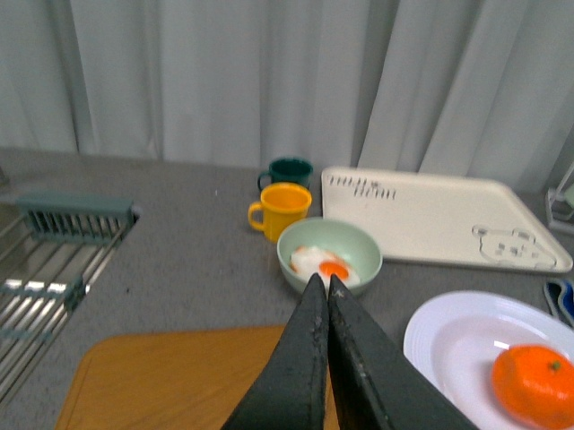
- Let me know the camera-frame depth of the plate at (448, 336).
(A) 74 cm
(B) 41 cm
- B
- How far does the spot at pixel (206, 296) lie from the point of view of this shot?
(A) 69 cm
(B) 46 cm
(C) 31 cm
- B
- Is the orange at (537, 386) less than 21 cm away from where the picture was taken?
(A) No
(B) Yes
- A
